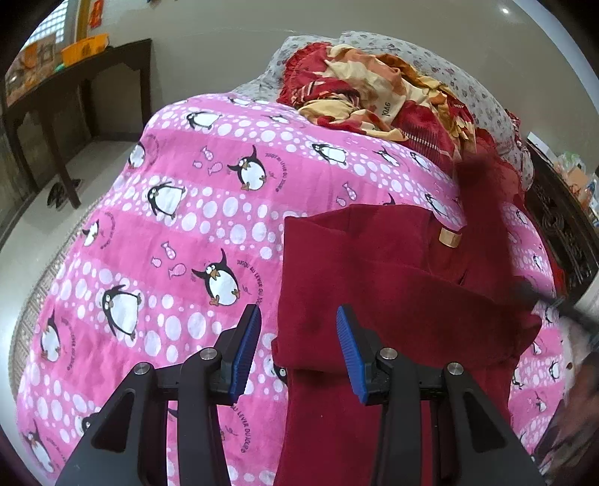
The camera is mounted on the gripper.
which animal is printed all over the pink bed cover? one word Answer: Penguin
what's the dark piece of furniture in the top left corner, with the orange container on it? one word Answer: Table
The pink penguin-print blanket at (x=210, y=209): more than 4 inches from the lens or not? Answer: yes
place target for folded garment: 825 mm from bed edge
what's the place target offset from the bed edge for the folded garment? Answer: The place target is 825 mm from the bed edge.
what depth is point (x=182, y=197) at
Report lengths in inches. Answer: 9.7 inches
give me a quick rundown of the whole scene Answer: A dark red garment is laid out on a bed with a pink penguin-print cover, and two black gripper fingers reach in from the bottom. Bunched-up red and yellow patterned fabric sits at the far end of the bed. Dark wooden furniture stands on either side of the room.
Which is the closer of the two, point (x=390, y=194) or the dark red garment at (x=374, y=284)? Answer: the dark red garment at (x=374, y=284)
Which is further off, the small tan label at (x=449, y=237) or point (x=377, y=79)? Answer: point (x=377, y=79)
